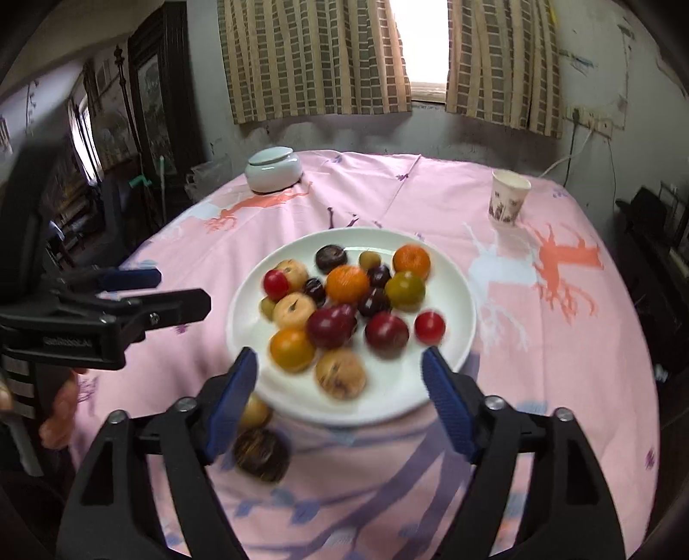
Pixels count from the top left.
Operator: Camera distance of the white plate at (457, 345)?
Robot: It's roughly 22.0 cm from the lens.
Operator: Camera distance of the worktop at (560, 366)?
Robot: It's roughly 19.4 cm from the lens.
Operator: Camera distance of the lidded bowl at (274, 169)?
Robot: It's roughly 54.2 cm from the lens.
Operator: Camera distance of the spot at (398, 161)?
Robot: It's roughly 61.4 cm from the lens.
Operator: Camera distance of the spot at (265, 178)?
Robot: It's roughly 55.1 cm from the lens.
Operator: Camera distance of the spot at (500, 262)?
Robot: It's roughly 32.1 cm from the lens.
